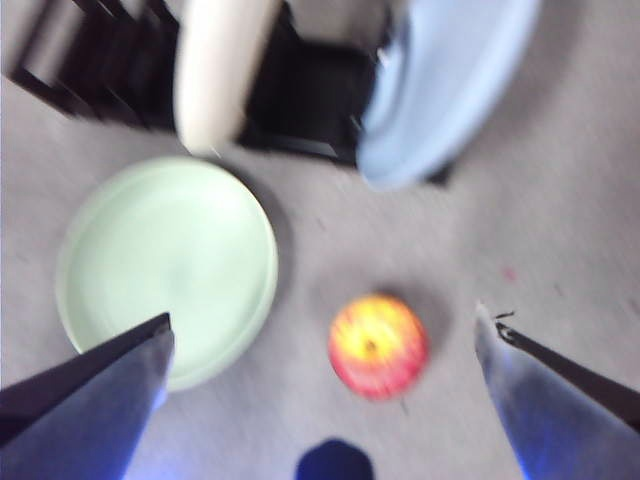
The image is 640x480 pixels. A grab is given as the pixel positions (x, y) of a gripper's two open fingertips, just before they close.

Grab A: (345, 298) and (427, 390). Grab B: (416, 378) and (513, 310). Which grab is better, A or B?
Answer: A

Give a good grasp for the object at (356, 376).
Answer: [[364, 287], [397, 409]]

